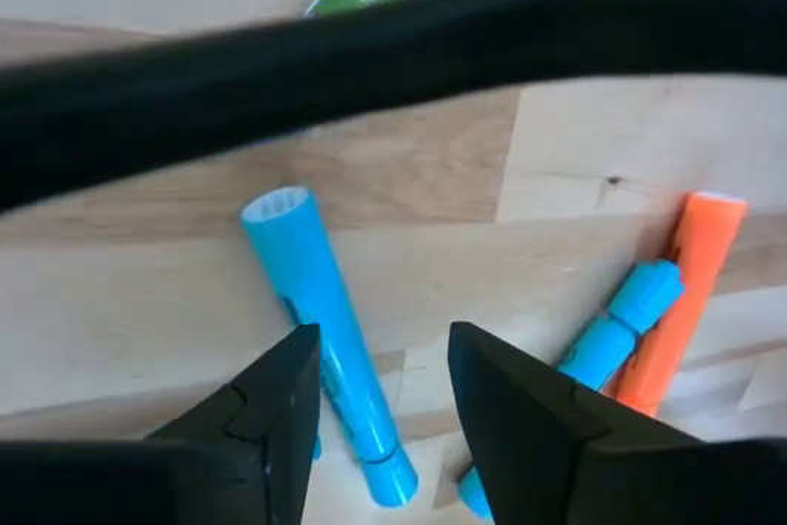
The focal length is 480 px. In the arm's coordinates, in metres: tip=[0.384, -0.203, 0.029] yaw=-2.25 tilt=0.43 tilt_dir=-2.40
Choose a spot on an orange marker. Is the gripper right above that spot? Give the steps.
Orange marker: at (675, 298)
Where the gripper would land: (352, 308)
Error right in the image ≈ 0.133 m
Error up in the image ≈ -0.023 m, after correcting for the viewing angle (in raw pixels, the point is above the landing spot)
Image right, in the arm's axes = (cos(yaw), sin(yaw)) = (cos(-2.25), sin(-2.25)) = (-0.628, -0.778)
Image up, in the arm's axes = (-sin(yaw), cos(yaw)) = (0.778, -0.628)
Move = error right × image right + error up × image up = 0.133 × (-0.628, -0.778) + (-0.023) × (0.778, -0.628) = (-0.101, -0.089) m
New position = tip + move = (0.384, -0.203) + (-0.101, -0.089) = (0.283, -0.292) m
Length of the move = √((-0.101)² + (-0.089)²) = 0.135 m
Lined up (within 0.02 m)? 0.135 ≥ 0.02, so no
